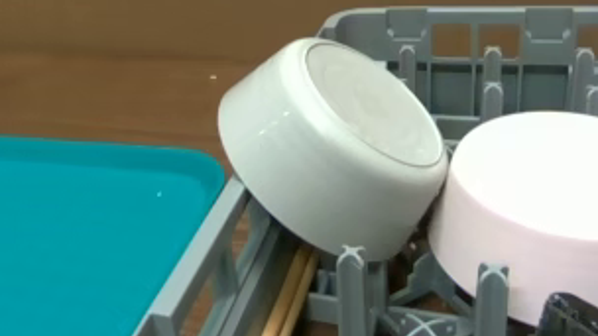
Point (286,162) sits 28 cm from the camera.
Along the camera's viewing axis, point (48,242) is 42 cm out.
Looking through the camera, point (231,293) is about 28 cm away.
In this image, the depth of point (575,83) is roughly 45 cm.
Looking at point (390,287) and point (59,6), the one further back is point (59,6).
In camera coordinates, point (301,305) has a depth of 33 cm.
